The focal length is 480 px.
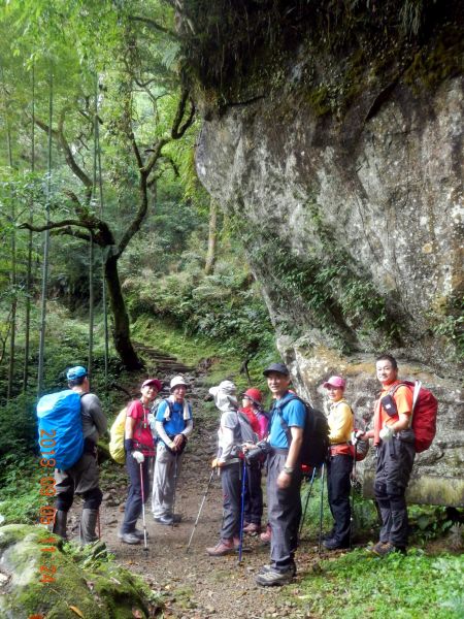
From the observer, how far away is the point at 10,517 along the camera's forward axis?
662 centimetres

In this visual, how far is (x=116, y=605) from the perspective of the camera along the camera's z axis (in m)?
3.34

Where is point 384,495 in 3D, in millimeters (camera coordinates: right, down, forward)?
(1524, 1865, 4844)

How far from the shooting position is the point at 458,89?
5.89 meters

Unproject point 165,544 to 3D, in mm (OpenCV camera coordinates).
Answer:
(-829, 2923, 6023)

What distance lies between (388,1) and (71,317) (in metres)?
20.9

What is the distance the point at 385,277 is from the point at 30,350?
13307mm

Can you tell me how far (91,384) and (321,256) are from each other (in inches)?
361

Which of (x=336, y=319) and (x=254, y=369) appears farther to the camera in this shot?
(x=254, y=369)

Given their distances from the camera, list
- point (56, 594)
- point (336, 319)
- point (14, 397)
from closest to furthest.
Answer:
1. point (56, 594)
2. point (336, 319)
3. point (14, 397)

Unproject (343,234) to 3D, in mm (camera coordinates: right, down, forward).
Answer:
(1716, -1147, 7414)

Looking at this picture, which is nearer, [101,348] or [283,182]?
[283,182]

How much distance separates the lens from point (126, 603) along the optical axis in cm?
346

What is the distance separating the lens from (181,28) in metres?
8.67

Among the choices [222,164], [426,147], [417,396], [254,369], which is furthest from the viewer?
[254,369]

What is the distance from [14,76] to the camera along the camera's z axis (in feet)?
38.7

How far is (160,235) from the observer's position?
2541cm

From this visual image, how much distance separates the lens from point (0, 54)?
1125 centimetres

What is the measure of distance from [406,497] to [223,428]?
2182 mm

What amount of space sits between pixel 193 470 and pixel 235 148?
632 centimetres

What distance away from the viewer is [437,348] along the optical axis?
6.53 m

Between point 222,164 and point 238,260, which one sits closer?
point 222,164

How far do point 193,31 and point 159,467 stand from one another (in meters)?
7.05
